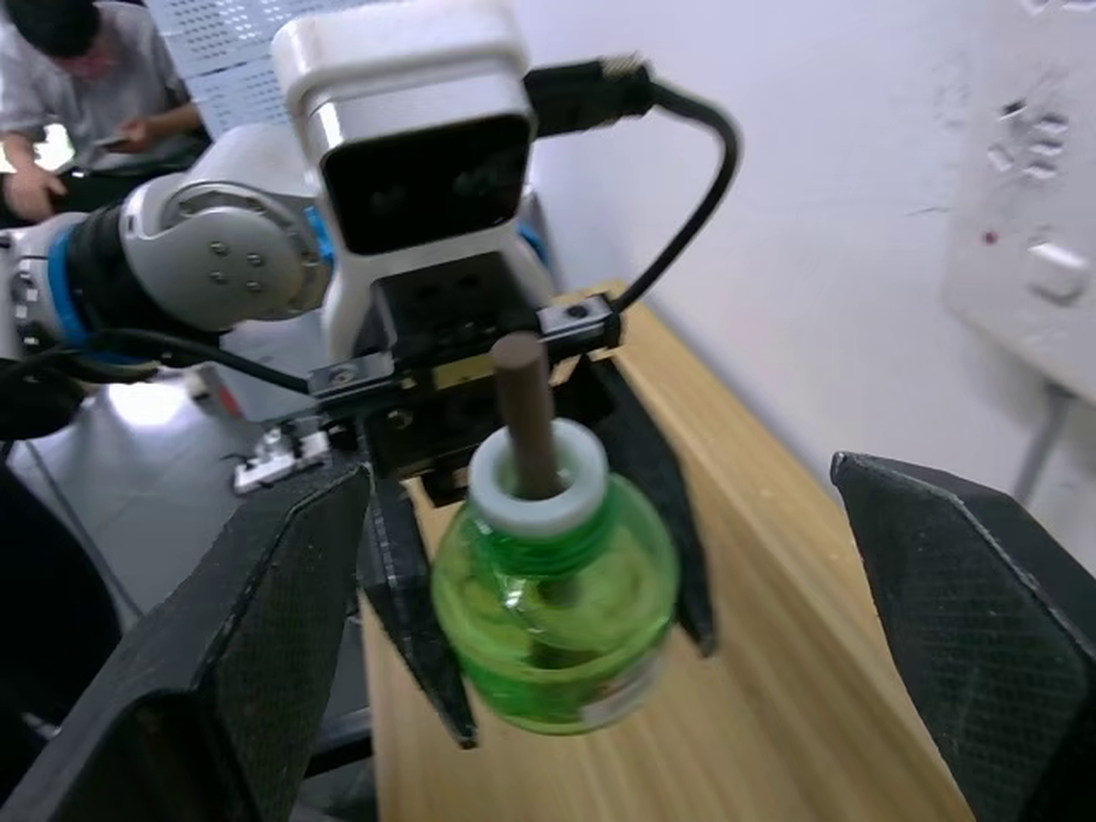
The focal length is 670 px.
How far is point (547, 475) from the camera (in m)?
0.110
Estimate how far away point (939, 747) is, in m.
0.077
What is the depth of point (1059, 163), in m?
0.196
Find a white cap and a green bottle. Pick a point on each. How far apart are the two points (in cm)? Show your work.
White cap: pixel (579, 452), depth ≈ 11.4 cm
Green bottle: pixel (553, 589), depth ≈ 11.7 cm
Offset in the image plane ≈ 2.5 cm
Depth offset = 11.7 - 11.4 = 0.3 cm
Total distance = sqrt(offset in the image plane^2 + depth offset^2) = sqrt(2.5^2 + 0.3^2) = 2.5 cm
